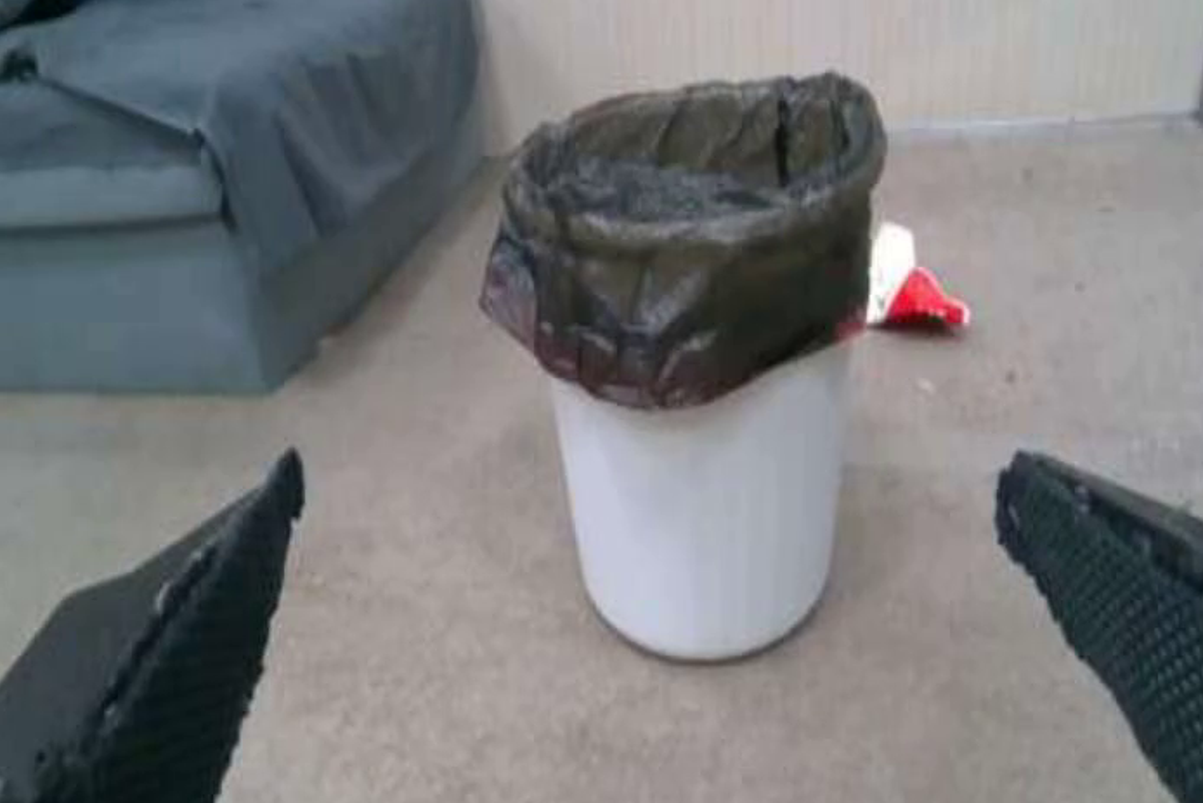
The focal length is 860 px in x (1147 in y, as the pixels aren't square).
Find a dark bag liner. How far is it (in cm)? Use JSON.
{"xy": [682, 245], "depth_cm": 46.1}
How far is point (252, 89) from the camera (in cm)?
87.1
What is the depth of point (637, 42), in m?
1.516
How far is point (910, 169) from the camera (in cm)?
132.9
